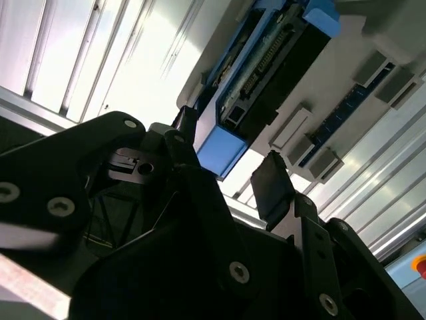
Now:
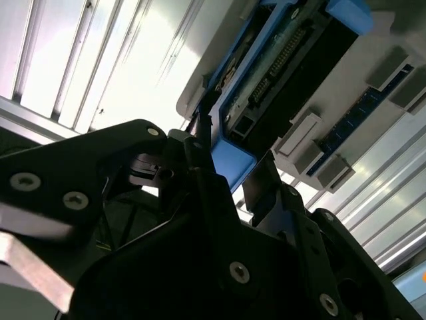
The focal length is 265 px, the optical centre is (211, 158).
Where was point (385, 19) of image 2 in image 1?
[357, 23]
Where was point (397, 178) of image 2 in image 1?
[385, 170]
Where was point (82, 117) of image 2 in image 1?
[88, 112]
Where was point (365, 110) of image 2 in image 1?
[352, 105]
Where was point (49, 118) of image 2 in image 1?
[58, 113]
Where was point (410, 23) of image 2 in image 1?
[376, 26]
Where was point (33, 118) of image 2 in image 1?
[43, 113]
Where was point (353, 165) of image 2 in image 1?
[343, 157]
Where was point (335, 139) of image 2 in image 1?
[325, 133]
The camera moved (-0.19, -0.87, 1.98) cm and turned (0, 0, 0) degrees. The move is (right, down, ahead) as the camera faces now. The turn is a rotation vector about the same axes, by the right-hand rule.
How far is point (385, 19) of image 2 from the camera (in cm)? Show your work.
In image 1: (357, 23)
Lens distortion: small
With the camera's turn undone = (357, 23) rotated by (0, 0, 0) degrees = (357, 23)
Shift in x = 357 - 385 = -28 px
Pixels from centre = 357 - 211 = 146 px
Depth = (focal length · move right - pixels from centre · move ahead) / shift = (265 · (-0.19) - 146 · 1.98) / (-28) = (-50.35 - 289.08) / (-28) = -339.43 / (-28) = 12.1 cm
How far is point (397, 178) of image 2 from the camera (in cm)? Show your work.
In image 1: (385, 170)
Lens distortion: small
With the camera's turn undone = (385, 170) rotated by (0, 0, 0) degrees = (385, 170)
Shift in x = 385 - 397 = -12 px
Pixels from centre = 385 - 211 = 174 px
Depth = (focal length · move right - pixels from centre · move ahead) / shift = (265 · (-0.19) - 174 · 1.98) / (-12) = (-50.35 - 344.52) / (-12) = -394.87 / (-12) = 32.9 cm
